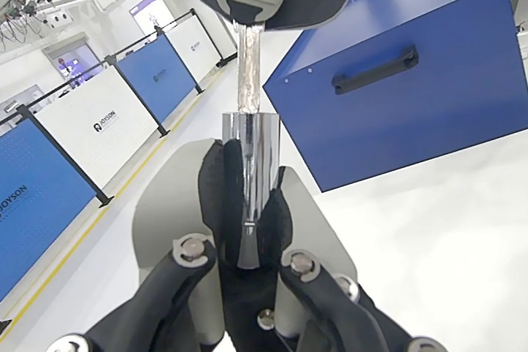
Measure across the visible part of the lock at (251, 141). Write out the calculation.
Actual size ~ 7.7 cm
Opposite edges: (251, 27), (251, 268)
Size in the image = 268 - 27 = 241 px
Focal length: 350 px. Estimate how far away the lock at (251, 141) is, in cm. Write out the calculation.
Distance from the camera = focal length * actual size / size in the image = 350 * 7.7 / 241 = 11.2 cm
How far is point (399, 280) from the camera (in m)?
0.44
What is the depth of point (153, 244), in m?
0.09
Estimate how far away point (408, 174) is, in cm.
59.6
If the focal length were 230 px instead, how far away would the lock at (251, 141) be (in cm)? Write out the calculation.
Distance from the camera = focal length * actual size / size in the image = 230 * 7.7 / 241 = 7.3 cm
